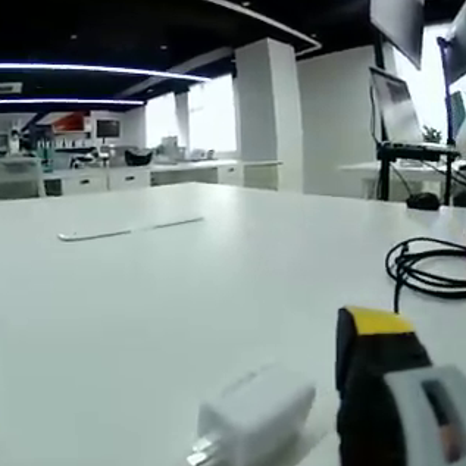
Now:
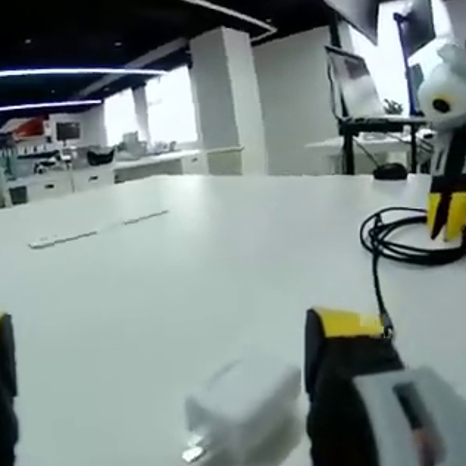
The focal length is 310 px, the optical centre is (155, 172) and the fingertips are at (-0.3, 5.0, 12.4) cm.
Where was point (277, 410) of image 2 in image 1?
[285, 426]
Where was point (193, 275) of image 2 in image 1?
[220, 285]
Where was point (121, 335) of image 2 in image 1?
[141, 337]
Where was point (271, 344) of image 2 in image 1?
[286, 361]
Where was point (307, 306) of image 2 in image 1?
[338, 308]
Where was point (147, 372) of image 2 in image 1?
[162, 375]
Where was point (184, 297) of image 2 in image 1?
[209, 306]
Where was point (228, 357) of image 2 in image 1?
[245, 369]
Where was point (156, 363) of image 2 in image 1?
[172, 368]
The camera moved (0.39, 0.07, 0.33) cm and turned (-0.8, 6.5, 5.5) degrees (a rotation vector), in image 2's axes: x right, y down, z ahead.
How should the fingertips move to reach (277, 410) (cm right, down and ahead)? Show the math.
Same point in image 1: (285, 426)
Lens distortion: too large to triangulate
Depth ~ 9.8 cm
Right of the camera ~ 5.4 cm
Down from the camera ~ 10.5 cm
Offset = (right, down, depth) - fingertips = (5.4, 10.5, 9.8) - (-0.3, 5.0, 12.4) = (5.7, 5.5, -2.6) cm
Between the fingers? no
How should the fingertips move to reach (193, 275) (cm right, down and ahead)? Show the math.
Same point in image 1: (220, 285)
Lens distortion: small
With the camera's turn undone = (220, 285) rotated by (0.8, -6.5, -5.5) degrees = (194, 273)
Parallax in y = 273 - 275 = -2 px, too small to triangulate
Depth ~ 32.3 cm
Right of the camera ~ 4.1 cm
Down from the camera ~ 11.3 cm
Offset = (right, down, depth) - fingertips = (4.1, 11.3, 32.3) - (-0.3, 5.0, 12.4) = (4.4, 6.3, 19.9) cm
Between the fingers? no
